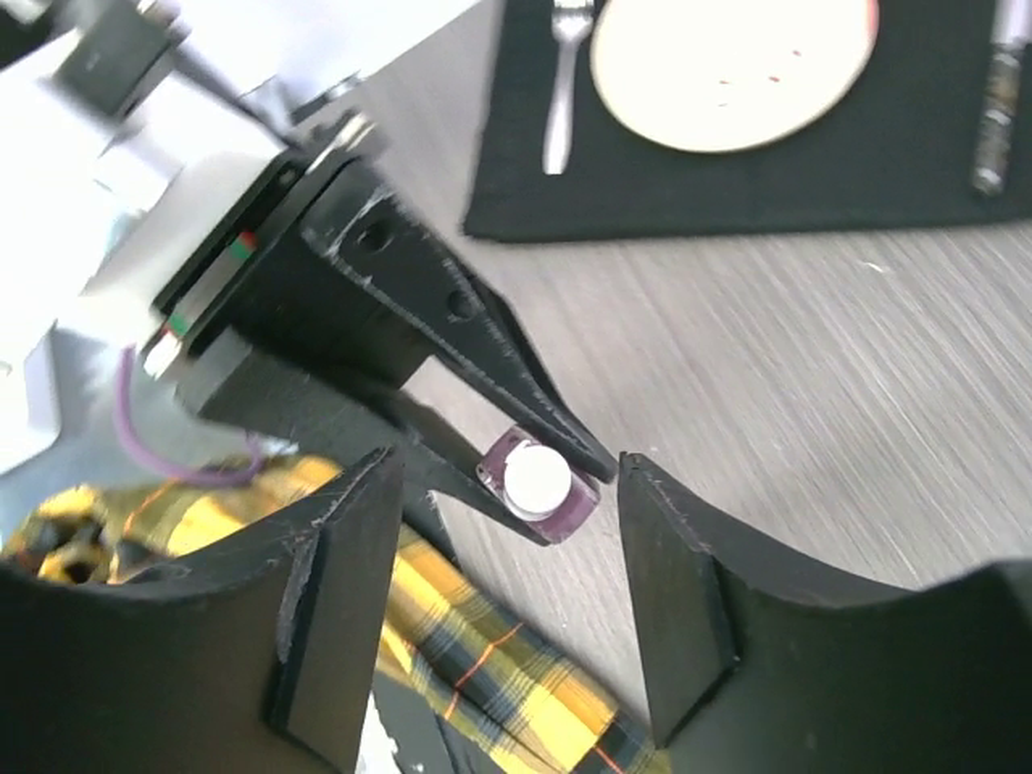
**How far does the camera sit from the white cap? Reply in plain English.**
Roughly 178mm.

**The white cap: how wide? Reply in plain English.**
Just about 19mm.

